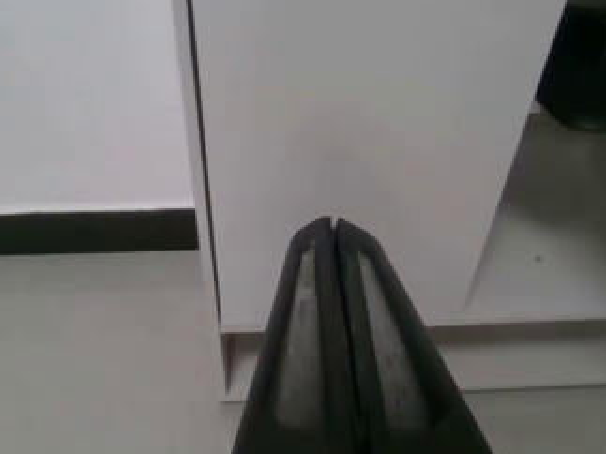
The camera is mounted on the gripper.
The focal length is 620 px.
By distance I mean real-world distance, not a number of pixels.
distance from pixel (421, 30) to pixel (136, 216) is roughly 597 millimeters
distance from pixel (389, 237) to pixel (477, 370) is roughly 317 millimeters
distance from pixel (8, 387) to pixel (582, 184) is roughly 850 millimeters
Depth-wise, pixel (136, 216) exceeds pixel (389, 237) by 337 millimeters.
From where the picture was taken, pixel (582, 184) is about 901 millimeters away.
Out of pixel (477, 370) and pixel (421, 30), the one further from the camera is pixel (477, 370).
